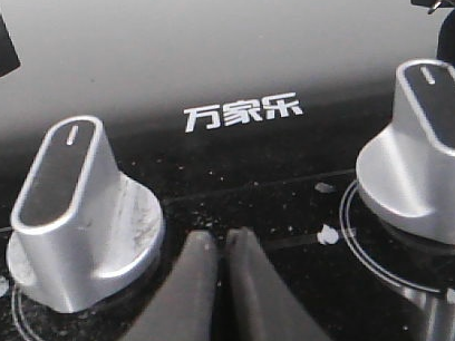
(1) Does the silver control knob located at [88, 225] measure wider than 0.02 metres across?
A. Yes B. No
Solution: A. Yes
(2) How far off is the silver control knob located at [88, 225] from whoever took this picture?
A. 0.136 metres B. 0.058 metres C. 0.038 metres D. 0.089 metres
Solution: A. 0.136 metres
